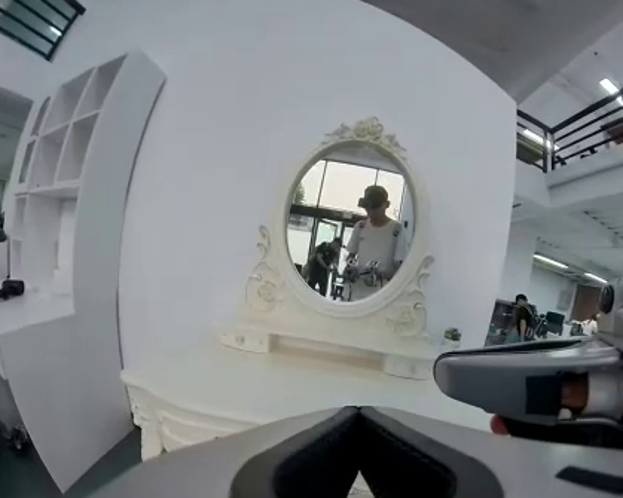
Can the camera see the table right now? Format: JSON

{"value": true}

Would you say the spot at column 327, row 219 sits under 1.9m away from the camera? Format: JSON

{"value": true}

